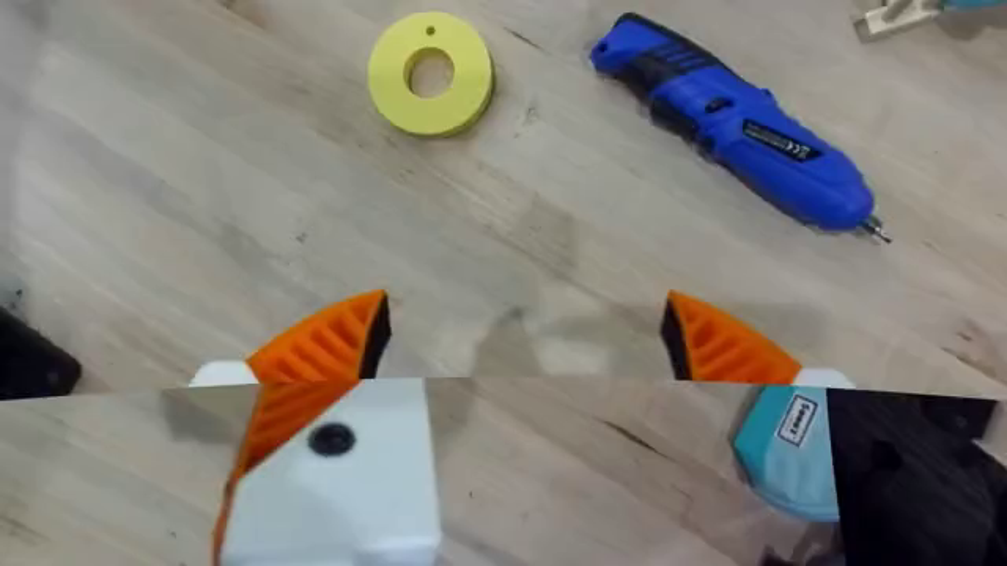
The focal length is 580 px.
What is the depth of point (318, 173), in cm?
42.8
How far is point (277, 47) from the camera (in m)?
0.435
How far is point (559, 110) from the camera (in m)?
0.413
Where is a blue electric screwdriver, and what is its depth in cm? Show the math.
Position in the image: (721, 112)
Endpoints: (610, 33), (881, 226)
Apparent size = √((881 - 610)² + (226 - 33)²) = 333 px
Actual size ≈ 22.3 cm
Depth = focal length · actual size / apparent size = 580 · 22.3 / 333 = 38.8 cm
